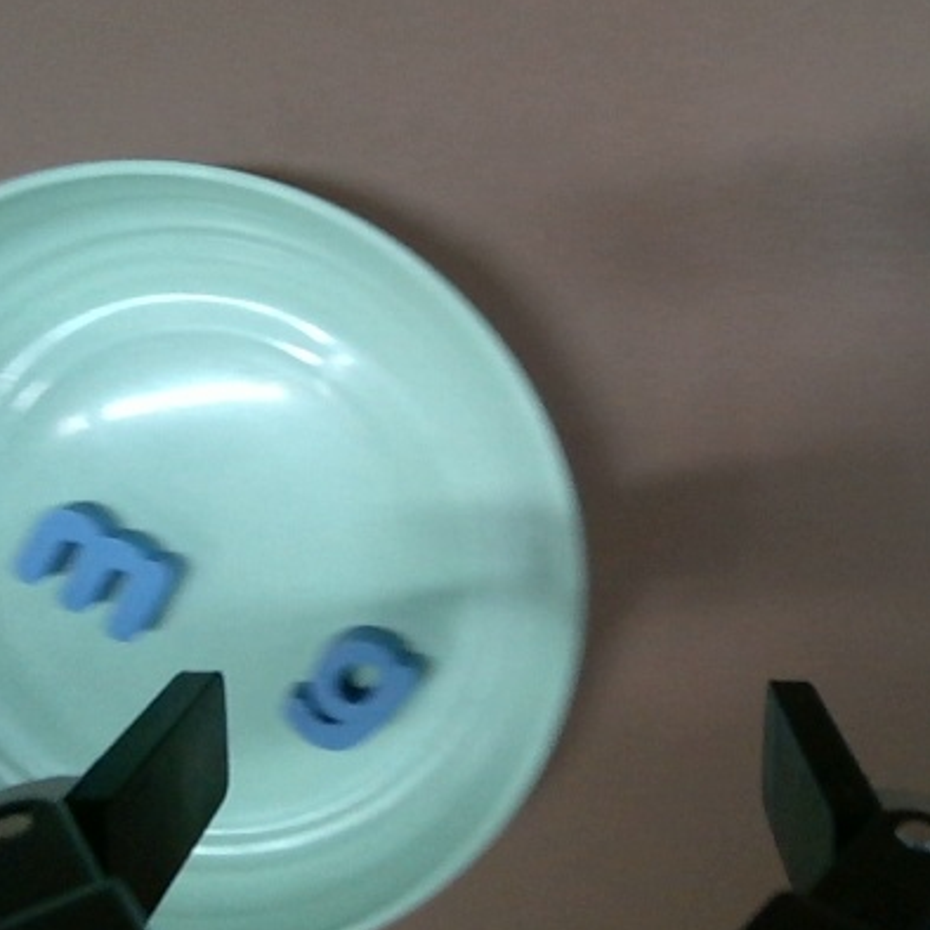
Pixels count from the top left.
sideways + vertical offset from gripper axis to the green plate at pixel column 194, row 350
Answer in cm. 8.2 cm left, 6.3 cm up.
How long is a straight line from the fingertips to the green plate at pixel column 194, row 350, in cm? 12.7 cm.
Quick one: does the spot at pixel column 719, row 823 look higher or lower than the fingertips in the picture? Lower.
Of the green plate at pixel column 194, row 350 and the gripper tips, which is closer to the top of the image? The green plate at pixel column 194, row 350.
